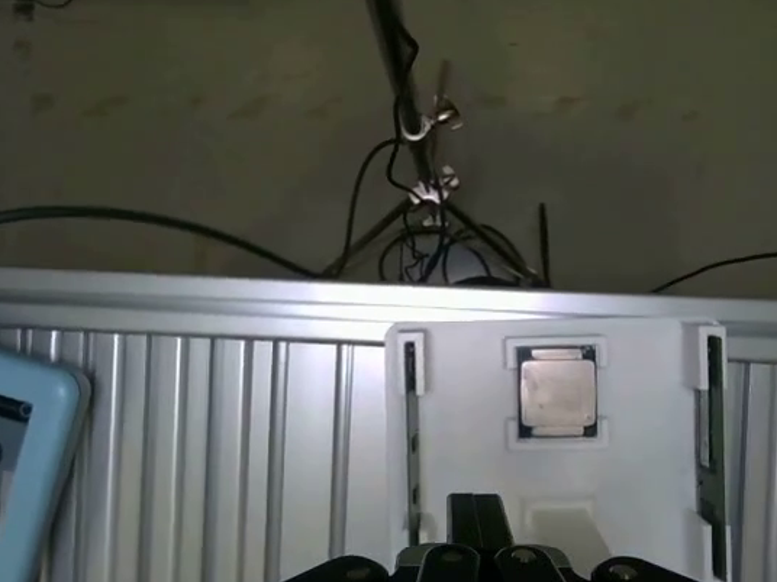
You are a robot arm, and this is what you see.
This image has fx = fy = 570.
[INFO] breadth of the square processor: 43 mm
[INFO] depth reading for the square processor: 322 mm
